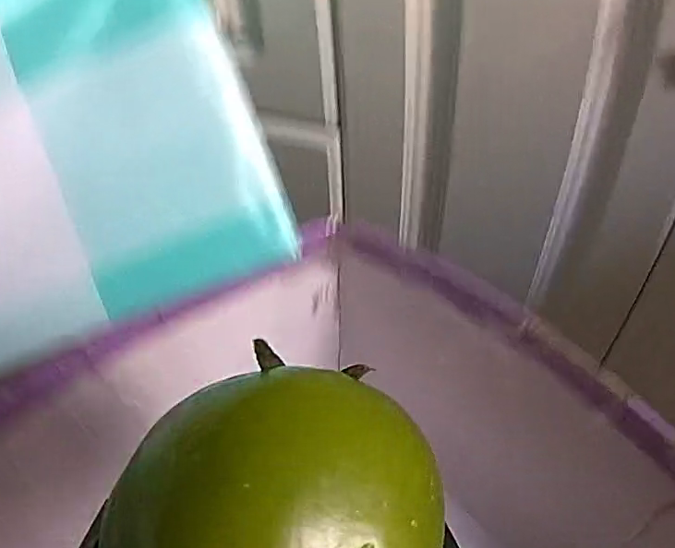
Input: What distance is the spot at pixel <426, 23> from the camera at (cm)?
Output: The depth is 37.8 cm.
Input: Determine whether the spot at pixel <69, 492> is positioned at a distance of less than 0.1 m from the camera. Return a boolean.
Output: False
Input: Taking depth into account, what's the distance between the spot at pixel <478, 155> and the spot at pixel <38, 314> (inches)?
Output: About 14.6 in.
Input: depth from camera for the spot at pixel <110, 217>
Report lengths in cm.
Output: Roughly 14.0 cm from the viewpoint.
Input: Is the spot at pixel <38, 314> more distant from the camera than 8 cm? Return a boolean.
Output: True
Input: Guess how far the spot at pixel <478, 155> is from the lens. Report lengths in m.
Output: Looks like 0.438 m.
